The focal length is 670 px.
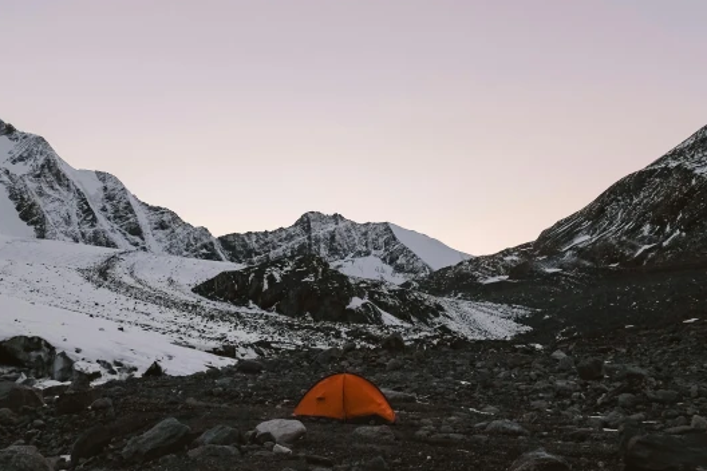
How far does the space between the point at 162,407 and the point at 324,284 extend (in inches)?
1963

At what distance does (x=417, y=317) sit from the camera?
62988 mm

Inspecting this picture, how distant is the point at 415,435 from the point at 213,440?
136 inches

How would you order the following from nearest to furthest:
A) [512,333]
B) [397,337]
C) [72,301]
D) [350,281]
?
[397,337] → [72,301] → [512,333] → [350,281]

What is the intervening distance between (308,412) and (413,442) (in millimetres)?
2935

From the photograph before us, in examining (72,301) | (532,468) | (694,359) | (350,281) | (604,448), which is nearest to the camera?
(532,468)

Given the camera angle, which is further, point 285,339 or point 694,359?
point 285,339

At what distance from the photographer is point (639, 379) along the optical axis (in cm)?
1766

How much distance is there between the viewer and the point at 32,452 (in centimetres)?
738

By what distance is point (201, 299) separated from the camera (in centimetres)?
5955

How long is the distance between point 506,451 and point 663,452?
238 cm

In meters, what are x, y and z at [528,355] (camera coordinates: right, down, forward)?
(7.45, 5.12, 28.67)

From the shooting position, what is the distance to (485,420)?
1346 cm

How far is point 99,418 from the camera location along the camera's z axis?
1323 centimetres

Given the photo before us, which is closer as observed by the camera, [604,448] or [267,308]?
[604,448]

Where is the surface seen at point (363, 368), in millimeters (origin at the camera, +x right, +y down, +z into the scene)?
(359, 4846, 24349)

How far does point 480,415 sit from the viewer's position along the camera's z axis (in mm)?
14221

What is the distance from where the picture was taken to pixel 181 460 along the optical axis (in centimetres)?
957

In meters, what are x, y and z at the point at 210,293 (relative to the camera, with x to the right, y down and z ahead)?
(-13.90, 5.69, 64.86)

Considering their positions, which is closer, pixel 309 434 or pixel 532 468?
pixel 532 468

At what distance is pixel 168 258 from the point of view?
7969cm

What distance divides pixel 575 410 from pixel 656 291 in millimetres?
58777

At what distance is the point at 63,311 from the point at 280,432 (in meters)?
22.4
